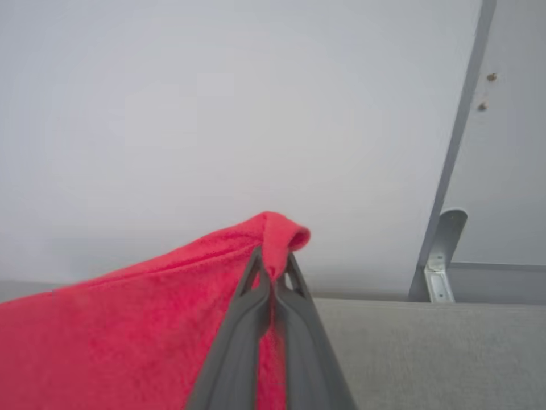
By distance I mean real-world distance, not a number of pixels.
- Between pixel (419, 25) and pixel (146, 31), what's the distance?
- 27.1 cm
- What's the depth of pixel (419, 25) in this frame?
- 26.3 cm
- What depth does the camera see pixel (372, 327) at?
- 27.8 cm
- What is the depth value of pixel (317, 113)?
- 33.2 cm
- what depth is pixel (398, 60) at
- 28.6 cm
